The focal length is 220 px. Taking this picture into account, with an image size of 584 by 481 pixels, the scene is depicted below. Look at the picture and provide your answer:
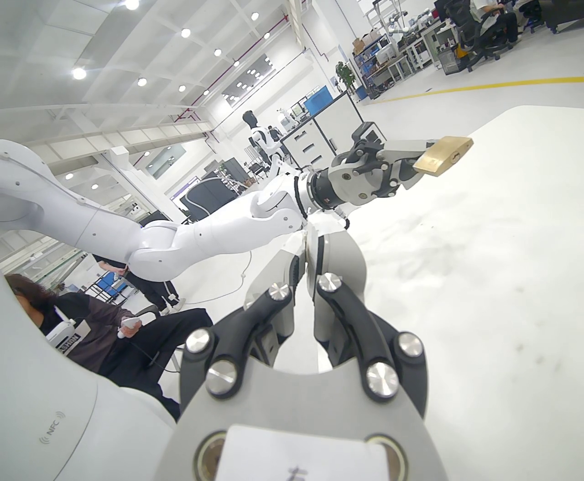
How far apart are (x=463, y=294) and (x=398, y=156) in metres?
0.189

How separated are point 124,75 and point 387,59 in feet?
19.109

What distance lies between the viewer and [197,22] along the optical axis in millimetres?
4029

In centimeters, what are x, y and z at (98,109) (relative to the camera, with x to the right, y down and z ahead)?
(-412.8, -248.6, 409.8)

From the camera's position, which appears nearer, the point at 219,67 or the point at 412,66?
the point at 412,66

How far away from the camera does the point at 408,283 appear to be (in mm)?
325

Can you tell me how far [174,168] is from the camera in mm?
6064

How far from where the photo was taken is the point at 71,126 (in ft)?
12.533

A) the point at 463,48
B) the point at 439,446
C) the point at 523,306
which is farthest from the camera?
the point at 463,48

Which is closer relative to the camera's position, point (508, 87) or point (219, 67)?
point (508, 87)

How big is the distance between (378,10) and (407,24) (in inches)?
30.08

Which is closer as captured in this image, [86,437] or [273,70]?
[86,437]

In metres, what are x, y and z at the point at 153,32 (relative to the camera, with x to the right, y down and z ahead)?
(-2.594, -3.577, 3.551)

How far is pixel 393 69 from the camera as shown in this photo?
5.137 metres

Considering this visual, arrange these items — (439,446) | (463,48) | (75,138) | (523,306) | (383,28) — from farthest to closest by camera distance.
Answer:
(383,28), (75,138), (463,48), (523,306), (439,446)

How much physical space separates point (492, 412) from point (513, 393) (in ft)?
0.081

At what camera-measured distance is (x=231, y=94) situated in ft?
20.667

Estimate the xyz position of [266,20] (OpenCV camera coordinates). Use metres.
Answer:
(-0.830, -5.790, 5.656)

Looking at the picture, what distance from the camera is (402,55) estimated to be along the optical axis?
15.856 ft

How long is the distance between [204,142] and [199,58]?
6.595 ft

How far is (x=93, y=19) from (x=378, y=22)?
18.756ft

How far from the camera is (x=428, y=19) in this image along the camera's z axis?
4022mm

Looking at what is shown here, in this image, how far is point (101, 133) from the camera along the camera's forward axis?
4.493 meters
